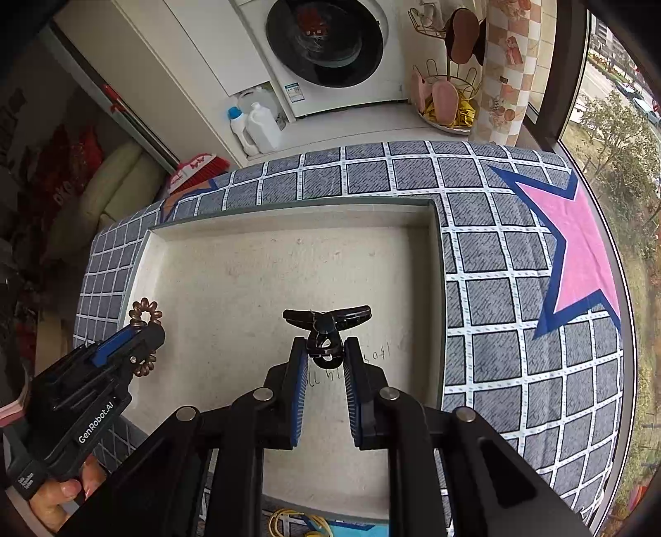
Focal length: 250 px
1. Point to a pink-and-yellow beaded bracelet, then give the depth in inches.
The camera can't see the pink-and-yellow beaded bracelet from here.
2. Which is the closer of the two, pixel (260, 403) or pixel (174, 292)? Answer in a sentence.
Pretty sure it's pixel (260, 403).
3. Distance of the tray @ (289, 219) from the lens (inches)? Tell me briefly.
Estimated at 7.9in.
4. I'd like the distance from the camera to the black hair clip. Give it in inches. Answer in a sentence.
I'd estimate 4.9in.
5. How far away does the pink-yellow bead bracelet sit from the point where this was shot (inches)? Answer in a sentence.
There isn't a pink-yellow bead bracelet in this view.
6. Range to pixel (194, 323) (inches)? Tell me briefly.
About 8.3in.
